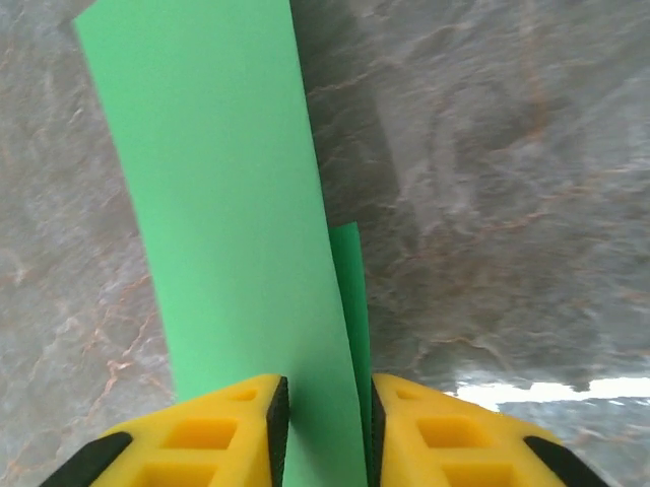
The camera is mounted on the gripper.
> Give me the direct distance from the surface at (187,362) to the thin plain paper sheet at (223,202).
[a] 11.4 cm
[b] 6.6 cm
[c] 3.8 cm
[b]
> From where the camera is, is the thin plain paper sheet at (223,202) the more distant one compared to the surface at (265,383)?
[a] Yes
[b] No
[a]
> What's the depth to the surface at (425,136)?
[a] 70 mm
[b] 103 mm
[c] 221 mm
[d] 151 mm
[b]
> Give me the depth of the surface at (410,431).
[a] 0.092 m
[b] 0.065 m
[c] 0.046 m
[b]
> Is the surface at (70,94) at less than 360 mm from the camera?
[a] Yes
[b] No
[a]
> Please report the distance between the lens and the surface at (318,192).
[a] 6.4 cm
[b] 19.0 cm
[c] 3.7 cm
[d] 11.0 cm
[d]
